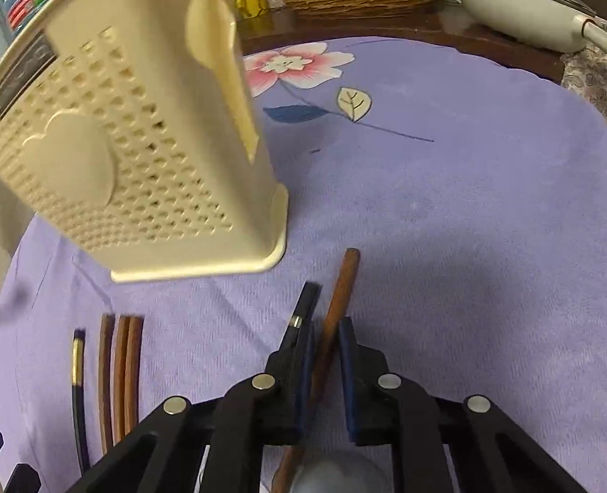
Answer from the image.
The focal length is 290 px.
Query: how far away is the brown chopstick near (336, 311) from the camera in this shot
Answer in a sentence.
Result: The image puts the brown chopstick near (336, 311) at a depth of 12.9 cm.
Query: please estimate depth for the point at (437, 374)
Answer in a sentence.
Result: The image puts the point at (437, 374) at a depth of 10.4 cm.
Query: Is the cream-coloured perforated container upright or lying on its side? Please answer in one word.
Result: Upright
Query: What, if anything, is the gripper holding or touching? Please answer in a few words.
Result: A brown stick between its jaws
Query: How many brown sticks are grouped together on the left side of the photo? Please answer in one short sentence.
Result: There are three brown sticks grouped together on the left side.
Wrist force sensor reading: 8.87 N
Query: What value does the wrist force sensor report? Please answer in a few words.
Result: 8.87 N
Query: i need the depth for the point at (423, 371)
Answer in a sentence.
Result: The point at (423, 371) is at a depth of 10.7 cm.
